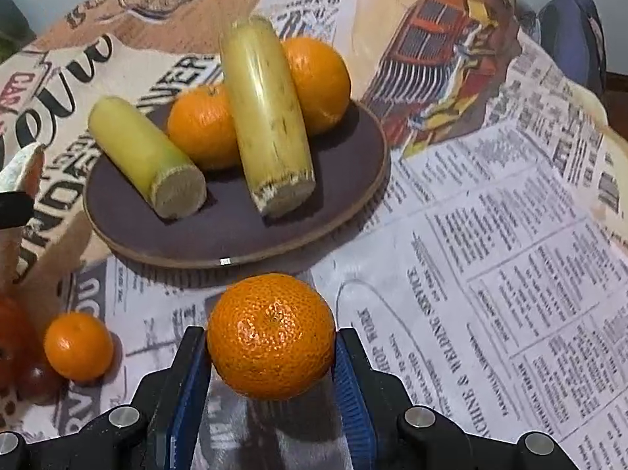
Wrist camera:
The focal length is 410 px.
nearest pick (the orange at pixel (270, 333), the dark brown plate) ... orange
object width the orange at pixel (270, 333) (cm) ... 4
